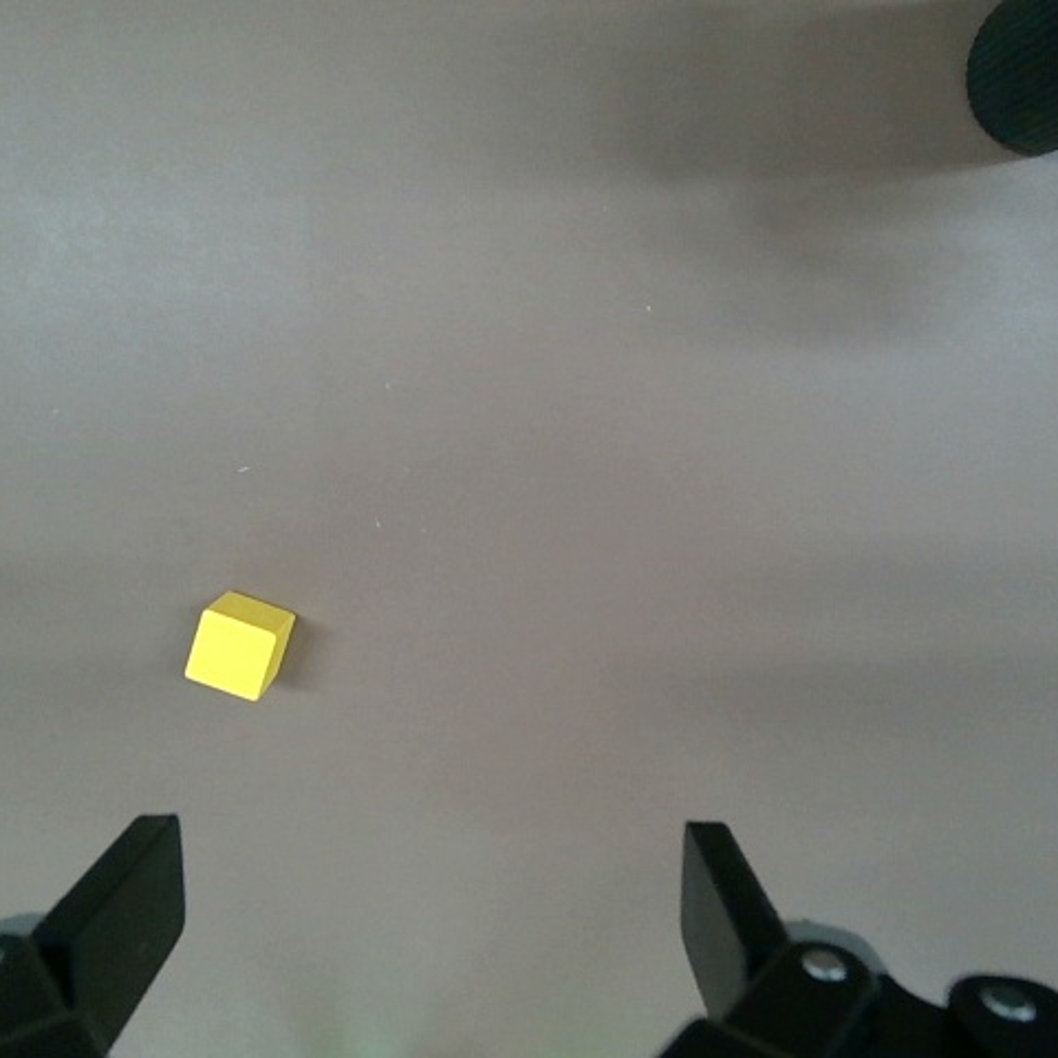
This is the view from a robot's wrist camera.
Question: Which way sideways should the yellow block at (x=243, y=633) move so that it sits halfway across the photo horizontally?
Answer: Right

Question: Is the yellow block at (x=243, y=633) less than 4 cm wide? Reply YES or NO.
Answer: NO

